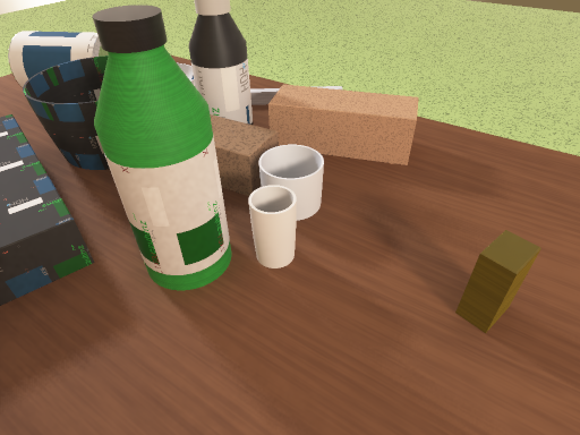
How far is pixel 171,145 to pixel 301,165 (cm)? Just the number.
15.4
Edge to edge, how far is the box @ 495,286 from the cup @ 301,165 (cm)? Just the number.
12.5
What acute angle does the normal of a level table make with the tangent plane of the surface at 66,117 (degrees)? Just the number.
5
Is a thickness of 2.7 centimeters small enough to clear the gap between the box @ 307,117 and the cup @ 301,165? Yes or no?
Yes.
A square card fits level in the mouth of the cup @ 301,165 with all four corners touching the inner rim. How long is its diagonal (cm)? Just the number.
4.7
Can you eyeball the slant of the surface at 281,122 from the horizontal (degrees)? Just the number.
90
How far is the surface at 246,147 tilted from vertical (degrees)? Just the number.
89
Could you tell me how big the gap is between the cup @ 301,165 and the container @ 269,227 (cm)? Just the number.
2.2
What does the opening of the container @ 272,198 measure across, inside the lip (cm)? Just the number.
2.7
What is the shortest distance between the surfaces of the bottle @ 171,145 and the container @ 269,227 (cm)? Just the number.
1.6
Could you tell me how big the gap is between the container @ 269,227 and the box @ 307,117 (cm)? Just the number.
12.6
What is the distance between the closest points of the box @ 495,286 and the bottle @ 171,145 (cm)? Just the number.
15.0
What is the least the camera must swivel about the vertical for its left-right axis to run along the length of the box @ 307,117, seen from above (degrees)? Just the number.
16
